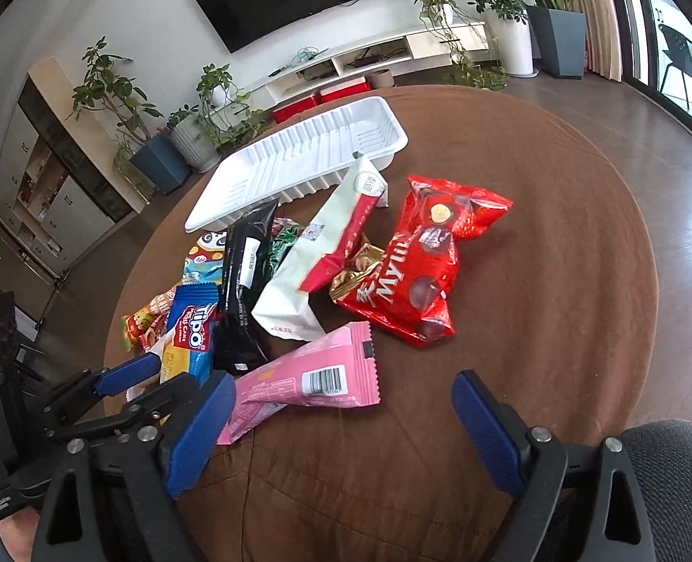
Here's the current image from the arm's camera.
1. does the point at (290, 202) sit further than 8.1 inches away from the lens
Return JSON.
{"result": true}
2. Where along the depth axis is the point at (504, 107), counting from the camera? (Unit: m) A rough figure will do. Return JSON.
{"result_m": 0.29}
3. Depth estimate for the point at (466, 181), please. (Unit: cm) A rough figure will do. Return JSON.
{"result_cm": 23}
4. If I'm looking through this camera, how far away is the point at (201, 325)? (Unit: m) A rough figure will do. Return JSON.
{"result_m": 0.17}
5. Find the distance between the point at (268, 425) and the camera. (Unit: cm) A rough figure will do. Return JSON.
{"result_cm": 16}
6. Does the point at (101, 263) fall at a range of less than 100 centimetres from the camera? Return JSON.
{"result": false}
